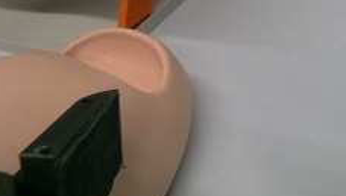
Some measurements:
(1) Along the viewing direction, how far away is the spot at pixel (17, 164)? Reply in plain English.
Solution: The depth of the spot at pixel (17, 164) is 10.6cm.
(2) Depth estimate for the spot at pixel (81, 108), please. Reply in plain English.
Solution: The distance from the camera to the spot at pixel (81, 108) is 8.7cm.
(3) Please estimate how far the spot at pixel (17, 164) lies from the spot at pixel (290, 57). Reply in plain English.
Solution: The distance of the spot at pixel (17, 164) from the spot at pixel (290, 57) is about 17.8cm.
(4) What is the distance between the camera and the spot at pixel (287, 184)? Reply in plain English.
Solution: Measured from the camera, the spot at pixel (287, 184) is 15.0cm away.
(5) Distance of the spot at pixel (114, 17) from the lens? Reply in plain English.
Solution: The distance from the camera to the spot at pixel (114, 17) comes out to 29.3cm.
